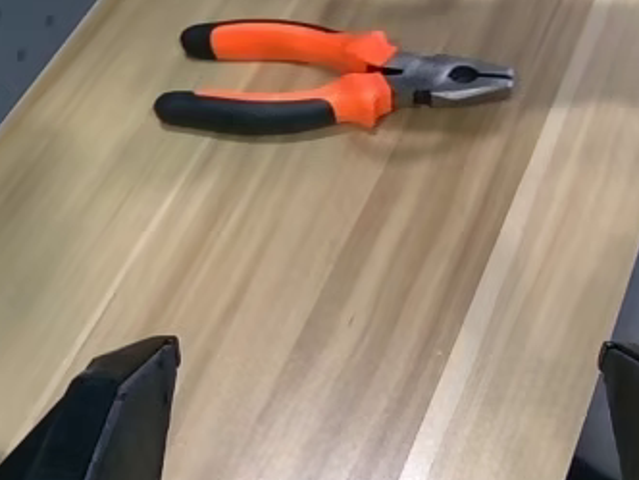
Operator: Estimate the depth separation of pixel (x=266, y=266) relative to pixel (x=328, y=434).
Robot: 1.6in.
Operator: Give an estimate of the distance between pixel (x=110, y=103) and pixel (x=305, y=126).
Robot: 3.8in.
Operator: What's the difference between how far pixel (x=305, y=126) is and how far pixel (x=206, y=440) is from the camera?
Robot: 2.5in.
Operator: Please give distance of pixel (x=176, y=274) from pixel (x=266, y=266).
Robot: 1.5in.
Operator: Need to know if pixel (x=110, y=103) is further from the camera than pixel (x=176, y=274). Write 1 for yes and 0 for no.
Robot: 1
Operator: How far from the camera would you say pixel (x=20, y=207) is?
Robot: 13.4in.
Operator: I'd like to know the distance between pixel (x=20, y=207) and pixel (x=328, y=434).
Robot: 6.9in.
